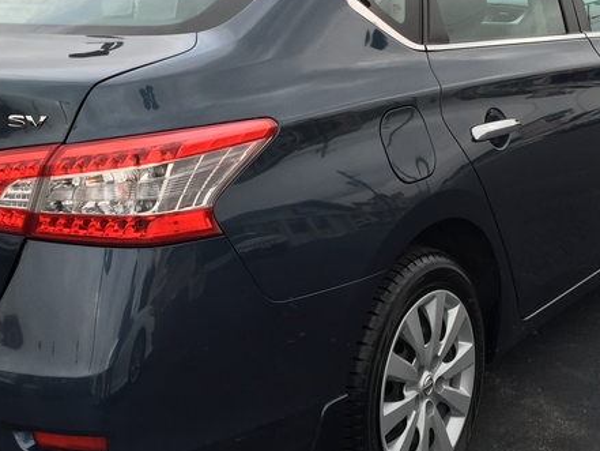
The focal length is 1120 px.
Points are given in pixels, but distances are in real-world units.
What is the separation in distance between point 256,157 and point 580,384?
194 cm

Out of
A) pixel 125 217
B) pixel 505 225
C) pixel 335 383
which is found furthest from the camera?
pixel 505 225

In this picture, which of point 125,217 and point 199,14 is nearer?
point 125,217

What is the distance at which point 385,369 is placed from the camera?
2.70 m

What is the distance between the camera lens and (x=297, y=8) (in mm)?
2589

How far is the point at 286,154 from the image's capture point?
2360mm

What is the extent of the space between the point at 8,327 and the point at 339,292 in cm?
73

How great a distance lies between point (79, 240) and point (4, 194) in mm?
178

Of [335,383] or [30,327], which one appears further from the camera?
[335,383]

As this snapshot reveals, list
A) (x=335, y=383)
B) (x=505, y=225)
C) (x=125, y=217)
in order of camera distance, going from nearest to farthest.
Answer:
(x=125, y=217)
(x=335, y=383)
(x=505, y=225)

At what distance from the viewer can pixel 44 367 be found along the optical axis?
7.04ft

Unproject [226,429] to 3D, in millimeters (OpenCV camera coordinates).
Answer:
(-152, 421, 2330)

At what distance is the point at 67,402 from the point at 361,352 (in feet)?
2.48

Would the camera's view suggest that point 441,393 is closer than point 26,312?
No

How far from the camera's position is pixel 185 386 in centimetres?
223

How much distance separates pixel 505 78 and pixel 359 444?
1.10m

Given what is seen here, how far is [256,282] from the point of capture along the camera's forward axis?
2302 mm

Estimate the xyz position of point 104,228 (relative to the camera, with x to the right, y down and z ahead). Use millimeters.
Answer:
(-373, 5, 2129)

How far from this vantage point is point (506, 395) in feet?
12.2

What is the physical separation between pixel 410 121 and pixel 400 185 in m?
0.18

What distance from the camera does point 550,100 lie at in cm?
329

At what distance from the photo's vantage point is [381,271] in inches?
103

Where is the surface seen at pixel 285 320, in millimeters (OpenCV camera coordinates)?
(-32, 201, 2383)
